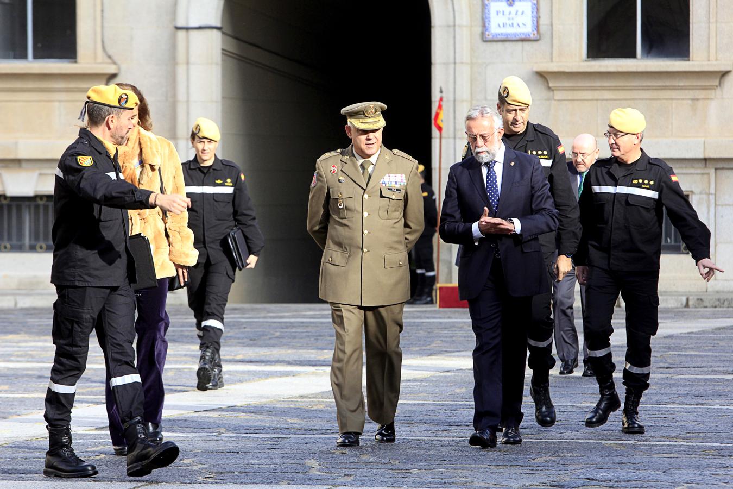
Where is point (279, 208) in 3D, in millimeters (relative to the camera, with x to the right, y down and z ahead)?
(-1542, -629, 42969)

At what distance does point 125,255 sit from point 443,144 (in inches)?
971

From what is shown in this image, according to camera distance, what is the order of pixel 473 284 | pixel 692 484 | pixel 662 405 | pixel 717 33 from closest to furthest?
pixel 692 484, pixel 473 284, pixel 662 405, pixel 717 33

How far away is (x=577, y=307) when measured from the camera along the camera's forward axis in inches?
1332

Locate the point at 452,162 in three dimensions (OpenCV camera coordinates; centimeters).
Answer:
(128, -122, 3612)

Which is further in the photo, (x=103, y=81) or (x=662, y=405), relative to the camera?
(x=103, y=81)

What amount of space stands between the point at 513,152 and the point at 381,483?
3134mm

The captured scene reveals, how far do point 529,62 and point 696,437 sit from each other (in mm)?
23138

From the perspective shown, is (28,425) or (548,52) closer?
(28,425)

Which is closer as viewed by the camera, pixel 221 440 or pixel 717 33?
pixel 221 440

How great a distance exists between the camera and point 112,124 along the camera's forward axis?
11859 mm

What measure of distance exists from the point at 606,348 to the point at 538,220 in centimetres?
160

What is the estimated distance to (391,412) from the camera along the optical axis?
1355 centimetres

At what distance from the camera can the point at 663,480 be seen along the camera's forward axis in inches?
434

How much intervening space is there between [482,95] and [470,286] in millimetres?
23325

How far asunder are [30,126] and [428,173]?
1598cm

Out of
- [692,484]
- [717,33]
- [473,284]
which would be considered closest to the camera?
[692,484]

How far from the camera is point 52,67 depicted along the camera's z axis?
3756 centimetres

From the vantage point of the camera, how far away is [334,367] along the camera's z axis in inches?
539

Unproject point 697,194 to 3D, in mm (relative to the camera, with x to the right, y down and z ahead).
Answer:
(4842, -727, 35531)

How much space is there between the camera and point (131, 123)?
12.0m

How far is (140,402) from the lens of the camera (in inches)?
462

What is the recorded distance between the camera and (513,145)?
1490 centimetres
